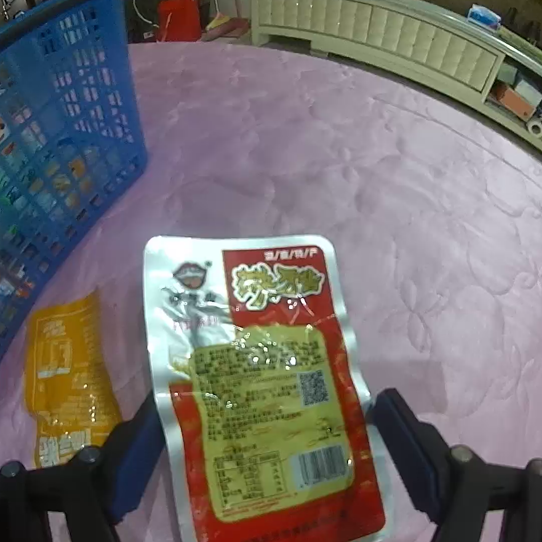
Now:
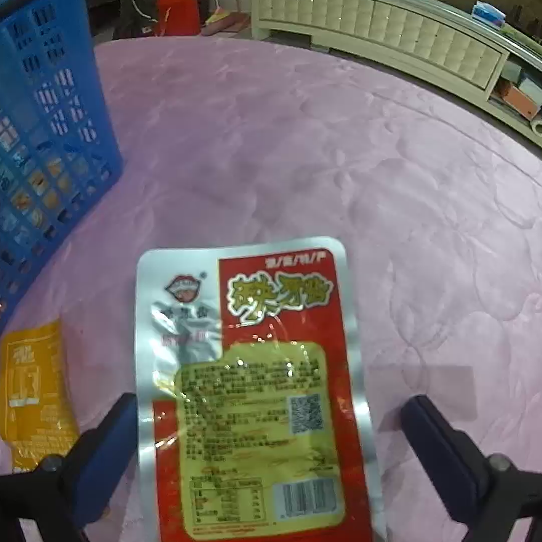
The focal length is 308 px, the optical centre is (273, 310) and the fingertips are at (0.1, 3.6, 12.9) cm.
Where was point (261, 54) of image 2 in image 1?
[268, 61]
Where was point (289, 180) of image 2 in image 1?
[303, 173]
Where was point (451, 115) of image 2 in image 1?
[445, 116]
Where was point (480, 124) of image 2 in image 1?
[473, 124]
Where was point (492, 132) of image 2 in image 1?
[484, 131]
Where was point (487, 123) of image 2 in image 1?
[481, 123]
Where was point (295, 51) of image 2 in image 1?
[300, 58]
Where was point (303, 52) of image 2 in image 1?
[307, 59]
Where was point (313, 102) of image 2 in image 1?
[319, 106]
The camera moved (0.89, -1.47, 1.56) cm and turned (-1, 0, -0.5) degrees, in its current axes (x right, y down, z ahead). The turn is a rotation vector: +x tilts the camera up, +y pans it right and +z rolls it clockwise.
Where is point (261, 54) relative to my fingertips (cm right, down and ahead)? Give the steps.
Same point in image 1: (268, 61)
Lens distortion: too large to triangulate
Depth by eye ≈ 19.4 cm
Right of the camera ≈ -1.1 cm
Down from the camera ≈ -21.9 cm
From the fingertips = (right, down, depth) − fingertips = (-1.1, -21.9, 19.4) − (0.1, 3.6, 12.9) = (-1.2, -25.5, 6.5) cm
Between the fingers? no
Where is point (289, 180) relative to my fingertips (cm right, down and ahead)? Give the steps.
Same point in image 1: (303, 173)
Lens distortion: too large to triangulate
Depth by eye ≈ 13.9 cm
Right of the camera ≈ 0.8 cm
Down from the camera ≈ -6.3 cm
From the fingertips = (right, down, depth) − fingertips = (0.8, -6.3, 13.9) − (0.1, 3.6, 12.9) = (0.7, -9.9, 1.0) cm
Between the fingers? no
